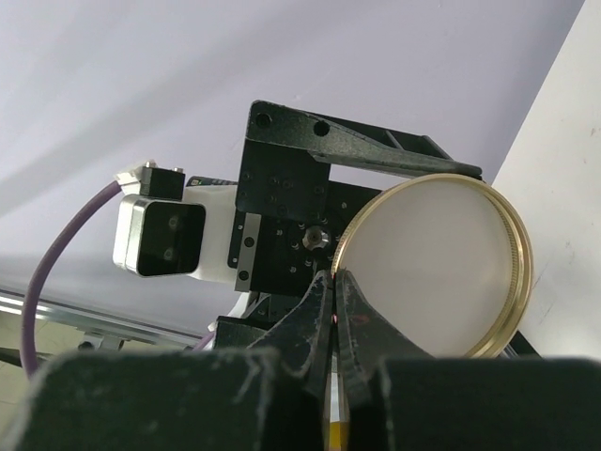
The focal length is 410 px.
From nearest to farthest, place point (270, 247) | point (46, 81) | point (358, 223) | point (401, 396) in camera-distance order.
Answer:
point (401, 396) → point (358, 223) → point (270, 247) → point (46, 81)

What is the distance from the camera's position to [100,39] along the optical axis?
61.1cm

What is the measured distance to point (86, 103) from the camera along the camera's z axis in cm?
64.8

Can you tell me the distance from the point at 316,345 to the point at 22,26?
0.725 meters

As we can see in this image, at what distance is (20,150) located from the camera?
0.679 meters

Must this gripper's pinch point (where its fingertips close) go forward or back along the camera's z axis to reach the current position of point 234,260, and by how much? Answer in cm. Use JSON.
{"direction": "forward", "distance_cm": 9.6}

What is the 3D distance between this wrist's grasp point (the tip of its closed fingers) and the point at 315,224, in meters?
0.091

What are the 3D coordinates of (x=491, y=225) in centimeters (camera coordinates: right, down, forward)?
(7.8, 0.0, 15.7)

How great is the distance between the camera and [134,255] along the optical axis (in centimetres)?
21.1

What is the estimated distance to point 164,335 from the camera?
0.754m

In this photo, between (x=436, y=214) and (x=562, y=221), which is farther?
(x=562, y=221)

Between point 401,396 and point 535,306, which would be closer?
point 401,396

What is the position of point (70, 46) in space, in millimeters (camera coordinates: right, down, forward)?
(-330, -259, 616)

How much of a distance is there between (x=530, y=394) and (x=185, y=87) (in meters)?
0.673

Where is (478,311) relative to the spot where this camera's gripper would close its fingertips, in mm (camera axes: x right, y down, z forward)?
(63, 18, 15)

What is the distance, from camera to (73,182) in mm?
695

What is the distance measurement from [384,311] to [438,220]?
0.137 feet

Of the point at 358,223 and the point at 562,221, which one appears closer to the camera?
the point at 358,223

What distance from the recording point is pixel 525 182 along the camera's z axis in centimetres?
55.6

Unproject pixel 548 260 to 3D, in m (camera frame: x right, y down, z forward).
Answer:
(0.304, 0.043, 0.464)

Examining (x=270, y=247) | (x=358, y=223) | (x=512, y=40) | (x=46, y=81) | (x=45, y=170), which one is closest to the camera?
(x=358, y=223)

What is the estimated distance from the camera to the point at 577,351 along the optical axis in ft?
1.270

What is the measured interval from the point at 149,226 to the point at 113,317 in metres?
0.640

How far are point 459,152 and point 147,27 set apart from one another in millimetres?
516

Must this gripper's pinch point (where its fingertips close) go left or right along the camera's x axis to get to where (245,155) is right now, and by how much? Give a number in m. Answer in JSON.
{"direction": "left", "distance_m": 0.043}

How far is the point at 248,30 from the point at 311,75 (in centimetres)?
11.0

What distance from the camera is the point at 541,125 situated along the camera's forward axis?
557mm
